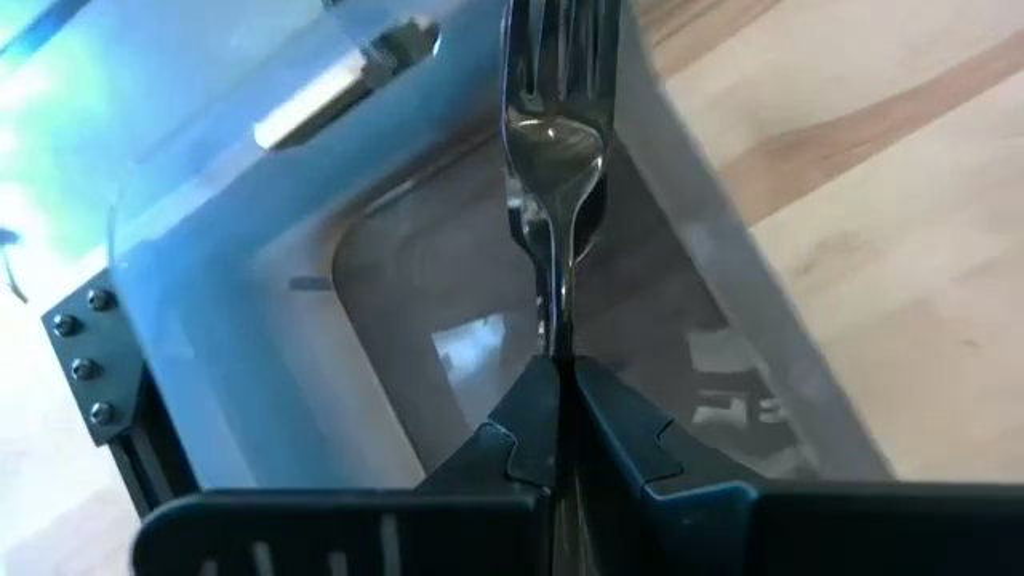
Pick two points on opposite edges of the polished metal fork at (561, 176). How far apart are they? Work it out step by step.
True span ~ 2.0 cm
Opposite edges: (508, 174), (599, 179)
Span in pixels = sqrt((599 - 508)**2 + (179 - 174)**2) = 91 px
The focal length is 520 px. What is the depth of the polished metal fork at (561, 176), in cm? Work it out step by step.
Depth = focal length * true span / span in pixels = 520 * 2.0 / 91 = 11.4 cm
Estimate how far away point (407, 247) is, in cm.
20.0
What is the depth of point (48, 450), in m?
0.238
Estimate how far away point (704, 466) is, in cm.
6.2
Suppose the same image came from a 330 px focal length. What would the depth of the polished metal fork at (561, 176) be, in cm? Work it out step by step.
Depth = focal length * true span / span in pixels = 330 * 2.0 / 91 = 7.3 cm
